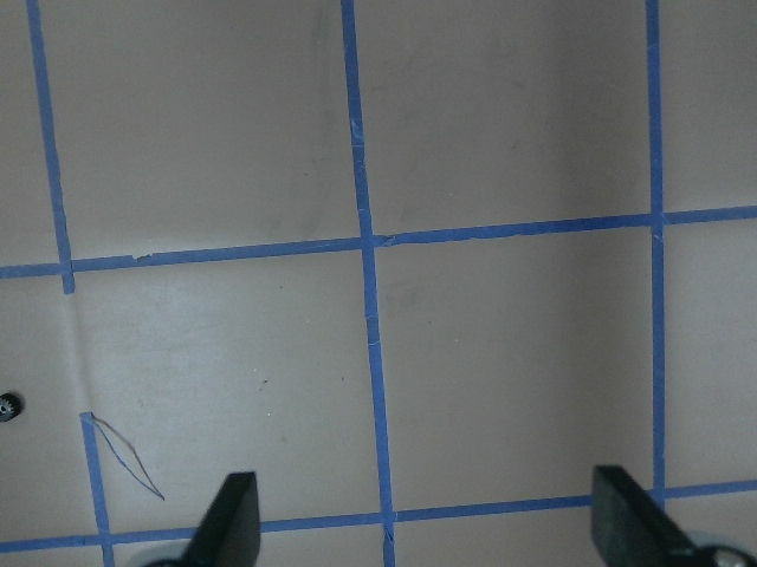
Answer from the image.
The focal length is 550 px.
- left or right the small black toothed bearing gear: left
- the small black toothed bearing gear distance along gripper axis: 288 millimeters
